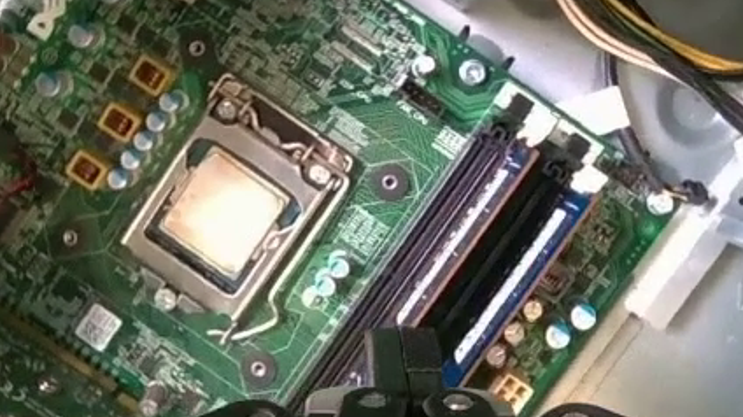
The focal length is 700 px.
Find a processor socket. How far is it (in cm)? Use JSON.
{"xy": [256, 183], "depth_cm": 21.8}
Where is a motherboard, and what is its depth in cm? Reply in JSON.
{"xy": [190, 160], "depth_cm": 21.9}
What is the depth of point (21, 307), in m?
0.229
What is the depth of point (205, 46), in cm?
22.1
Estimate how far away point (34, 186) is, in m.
0.224
